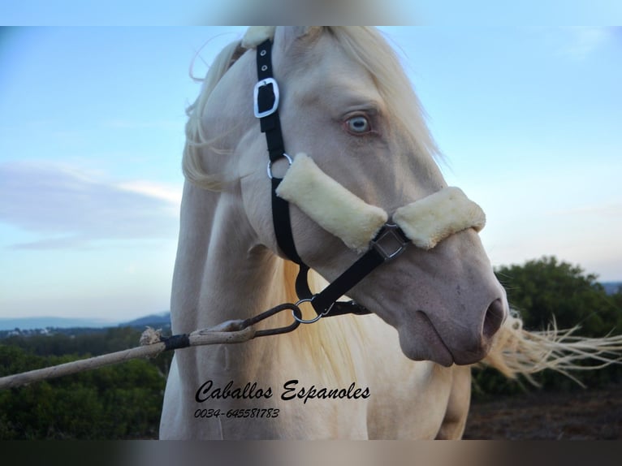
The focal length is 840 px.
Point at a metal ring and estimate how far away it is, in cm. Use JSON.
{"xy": [315, 317], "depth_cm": 150.5}
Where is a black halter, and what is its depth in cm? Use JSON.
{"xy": [281, 209], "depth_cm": 137.9}
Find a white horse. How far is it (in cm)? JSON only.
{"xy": [257, 273], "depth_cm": 150.2}
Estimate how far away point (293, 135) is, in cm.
140.5
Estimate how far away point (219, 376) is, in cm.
151.4
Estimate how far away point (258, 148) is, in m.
1.430
